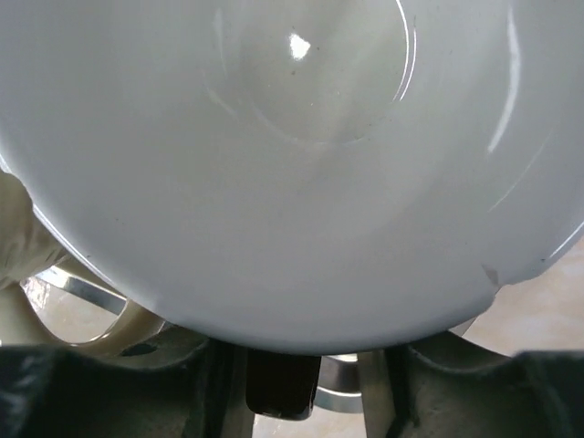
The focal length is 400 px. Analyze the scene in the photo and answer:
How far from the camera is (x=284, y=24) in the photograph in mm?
122

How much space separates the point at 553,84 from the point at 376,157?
0.05m

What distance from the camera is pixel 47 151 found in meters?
0.08

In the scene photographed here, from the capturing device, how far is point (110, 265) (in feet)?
0.27

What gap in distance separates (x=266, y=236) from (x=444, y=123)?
5.7 centimetres

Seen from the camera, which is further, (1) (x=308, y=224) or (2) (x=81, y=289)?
(2) (x=81, y=289)

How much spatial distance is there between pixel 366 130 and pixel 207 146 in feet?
0.15

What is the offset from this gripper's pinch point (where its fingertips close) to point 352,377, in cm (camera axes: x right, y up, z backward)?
(2.1, -5.1, -3.0)

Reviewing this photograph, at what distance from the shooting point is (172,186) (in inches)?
3.82

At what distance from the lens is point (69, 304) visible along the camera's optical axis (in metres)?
0.19

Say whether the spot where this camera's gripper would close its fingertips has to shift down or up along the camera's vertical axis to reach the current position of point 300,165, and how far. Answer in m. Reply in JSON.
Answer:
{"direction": "up", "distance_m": 0.037}

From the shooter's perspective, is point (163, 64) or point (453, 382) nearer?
point (453, 382)

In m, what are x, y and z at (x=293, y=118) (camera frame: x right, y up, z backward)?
(0.001, 0.031, -0.123)

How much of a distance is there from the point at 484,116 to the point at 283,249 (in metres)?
0.06

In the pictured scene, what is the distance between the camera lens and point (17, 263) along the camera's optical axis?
0.316 ft

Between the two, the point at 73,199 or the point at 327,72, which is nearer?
the point at 73,199

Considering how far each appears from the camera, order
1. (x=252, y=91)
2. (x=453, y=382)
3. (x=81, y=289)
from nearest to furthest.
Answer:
(x=453, y=382), (x=252, y=91), (x=81, y=289)

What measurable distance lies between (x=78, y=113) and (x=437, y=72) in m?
0.09

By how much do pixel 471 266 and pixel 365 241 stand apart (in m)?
0.02

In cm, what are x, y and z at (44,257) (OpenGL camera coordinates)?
(-6.3, -1.0, -10.5)

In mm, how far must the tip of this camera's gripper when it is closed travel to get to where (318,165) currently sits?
50

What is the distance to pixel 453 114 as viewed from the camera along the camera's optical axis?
10.4cm

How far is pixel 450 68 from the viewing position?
10.7 cm

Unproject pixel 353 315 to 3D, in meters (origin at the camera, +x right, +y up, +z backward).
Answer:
(0.013, -0.020, -0.082)

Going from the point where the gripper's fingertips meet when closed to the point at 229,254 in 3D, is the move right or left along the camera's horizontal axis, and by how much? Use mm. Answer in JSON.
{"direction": "left", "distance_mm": 21}

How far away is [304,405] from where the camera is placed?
105 mm

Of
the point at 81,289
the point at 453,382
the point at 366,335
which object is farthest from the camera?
the point at 81,289
